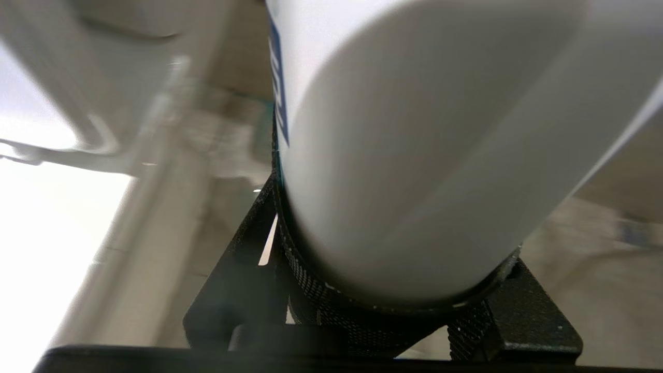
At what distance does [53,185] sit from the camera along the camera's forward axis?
0.640 ft

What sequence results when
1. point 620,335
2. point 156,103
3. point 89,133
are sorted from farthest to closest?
point 620,335 → point 156,103 → point 89,133

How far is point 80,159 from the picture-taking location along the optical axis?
0.20 m

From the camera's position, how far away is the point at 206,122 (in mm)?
679

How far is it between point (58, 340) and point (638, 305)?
3.238 feet

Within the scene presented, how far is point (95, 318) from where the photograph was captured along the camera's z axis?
0.21 m

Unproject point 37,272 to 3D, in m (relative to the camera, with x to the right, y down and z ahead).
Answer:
(-0.163, 0.047, 0.181)

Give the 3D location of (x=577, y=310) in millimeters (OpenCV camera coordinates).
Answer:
(502, 254, 678)

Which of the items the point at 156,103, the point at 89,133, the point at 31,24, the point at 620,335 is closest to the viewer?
the point at 31,24

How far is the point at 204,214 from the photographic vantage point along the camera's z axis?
61.3 centimetres

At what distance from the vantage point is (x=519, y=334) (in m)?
0.07

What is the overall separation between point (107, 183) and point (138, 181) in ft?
0.05

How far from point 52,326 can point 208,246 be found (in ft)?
1.40

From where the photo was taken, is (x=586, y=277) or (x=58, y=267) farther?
(x=586, y=277)

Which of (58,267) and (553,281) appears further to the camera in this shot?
(553,281)

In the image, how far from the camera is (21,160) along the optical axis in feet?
0.64

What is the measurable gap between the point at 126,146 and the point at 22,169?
5.9 centimetres

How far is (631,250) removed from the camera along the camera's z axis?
764 millimetres

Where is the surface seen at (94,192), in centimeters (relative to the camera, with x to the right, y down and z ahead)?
(-14.4, 0.4, 19.9)

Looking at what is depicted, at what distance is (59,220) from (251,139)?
0.52 m

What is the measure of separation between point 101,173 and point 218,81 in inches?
20.64

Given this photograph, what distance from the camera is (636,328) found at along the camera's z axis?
0.69 meters

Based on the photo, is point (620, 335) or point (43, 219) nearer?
point (43, 219)
